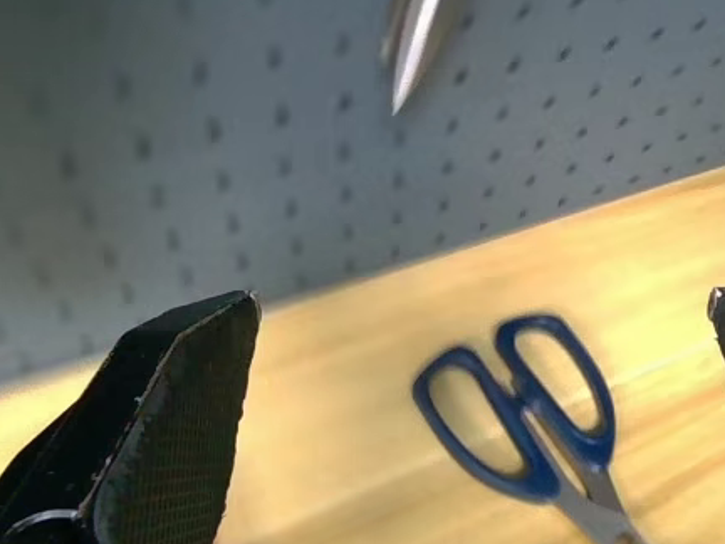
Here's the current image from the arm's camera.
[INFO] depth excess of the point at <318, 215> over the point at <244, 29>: 0.079 meters
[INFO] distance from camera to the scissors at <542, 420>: 0.279 meters
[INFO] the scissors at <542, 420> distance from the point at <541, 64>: 0.151 meters
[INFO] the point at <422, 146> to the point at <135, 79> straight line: 0.119 meters
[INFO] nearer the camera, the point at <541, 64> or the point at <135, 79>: the point at <135, 79>
